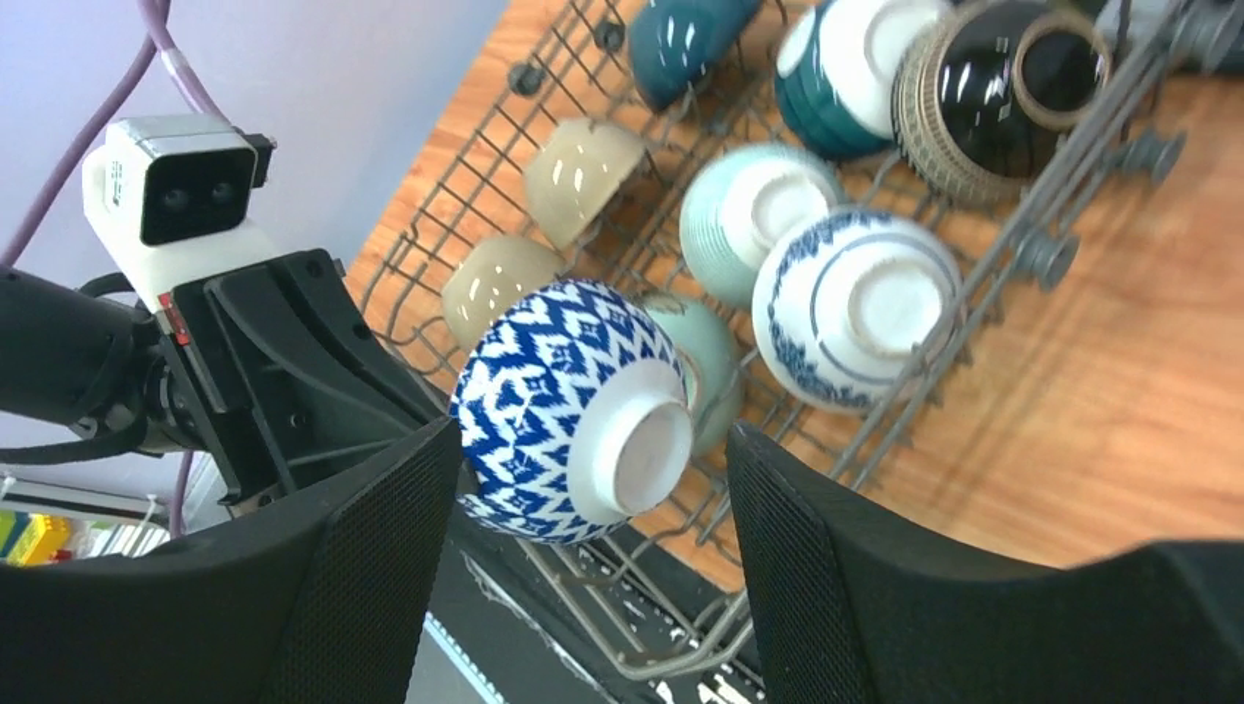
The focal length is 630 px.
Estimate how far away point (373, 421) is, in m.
0.24
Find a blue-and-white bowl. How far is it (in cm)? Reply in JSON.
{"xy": [568, 404], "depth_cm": 22.5}
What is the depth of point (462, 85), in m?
0.81
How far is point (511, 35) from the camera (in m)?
0.79
